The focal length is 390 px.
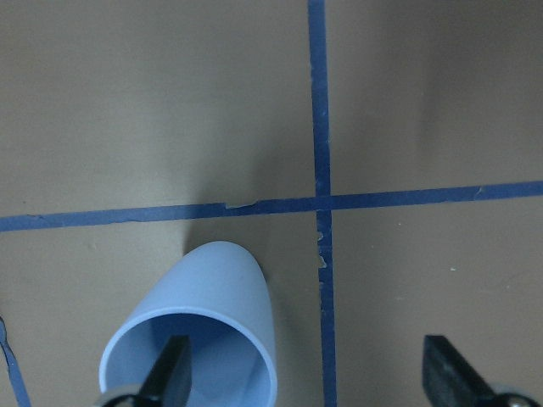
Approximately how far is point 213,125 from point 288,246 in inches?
3.68

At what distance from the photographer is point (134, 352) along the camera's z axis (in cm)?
20.0

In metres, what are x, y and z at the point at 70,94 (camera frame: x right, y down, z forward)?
(-0.123, -0.067, 0.239)

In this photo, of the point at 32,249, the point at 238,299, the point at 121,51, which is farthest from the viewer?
the point at 32,249

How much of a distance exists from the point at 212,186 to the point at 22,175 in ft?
0.40

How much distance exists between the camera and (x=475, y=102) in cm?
23.7

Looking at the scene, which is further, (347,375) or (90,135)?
(347,375)

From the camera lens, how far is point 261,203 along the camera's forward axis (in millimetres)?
257

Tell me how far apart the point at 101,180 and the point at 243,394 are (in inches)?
6.21

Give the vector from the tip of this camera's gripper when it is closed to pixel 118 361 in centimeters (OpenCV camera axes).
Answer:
(-8.5, 1.6, 2.4)

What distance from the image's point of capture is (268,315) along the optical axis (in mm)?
207

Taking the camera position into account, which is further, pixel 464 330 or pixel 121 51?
pixel 464 330

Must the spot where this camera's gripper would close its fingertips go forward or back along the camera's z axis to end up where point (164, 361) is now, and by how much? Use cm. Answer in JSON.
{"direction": "back", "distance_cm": 3.5}

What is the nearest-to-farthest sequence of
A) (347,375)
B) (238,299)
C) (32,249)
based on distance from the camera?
(238,299), (32,249), (347,375)

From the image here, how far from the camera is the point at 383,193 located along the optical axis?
254mm

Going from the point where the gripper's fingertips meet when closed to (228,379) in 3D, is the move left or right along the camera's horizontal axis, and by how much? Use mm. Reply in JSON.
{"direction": "left", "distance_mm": 38}

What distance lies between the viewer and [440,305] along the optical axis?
277 mm

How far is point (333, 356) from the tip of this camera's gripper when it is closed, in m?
0.14

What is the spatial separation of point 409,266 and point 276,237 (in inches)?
3.67

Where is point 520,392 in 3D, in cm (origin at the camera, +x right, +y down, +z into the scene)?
(18.7, 14.2, 29.7)

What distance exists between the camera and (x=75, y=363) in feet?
0.97

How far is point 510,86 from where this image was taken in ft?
0.77

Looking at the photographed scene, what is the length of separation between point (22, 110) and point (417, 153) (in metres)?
0.25

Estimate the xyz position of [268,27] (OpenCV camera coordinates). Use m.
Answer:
(-0.003, -0.102, 0.227)

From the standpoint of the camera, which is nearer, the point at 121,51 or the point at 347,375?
the point at 121,51

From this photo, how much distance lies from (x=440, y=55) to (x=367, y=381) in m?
0.23

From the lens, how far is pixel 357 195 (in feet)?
0.84
